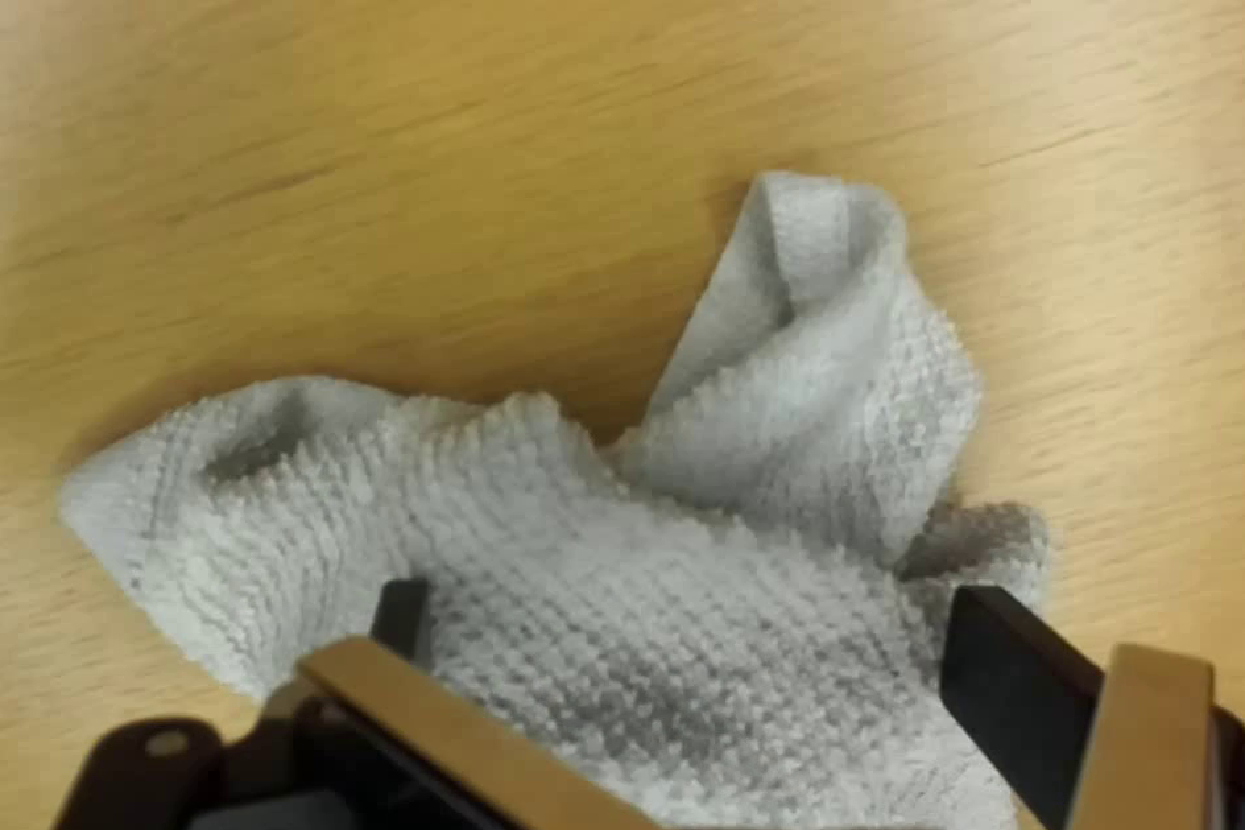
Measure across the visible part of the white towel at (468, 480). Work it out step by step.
Real size ≈ 19.7 cm
Opposite edges: (97, 455), (1039, 520)
Apparent size = √((1039 - 97)² + (520 - 455)²) = 944 px
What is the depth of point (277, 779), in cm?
10.8
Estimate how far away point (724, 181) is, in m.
0.20
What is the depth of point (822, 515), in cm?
19.2
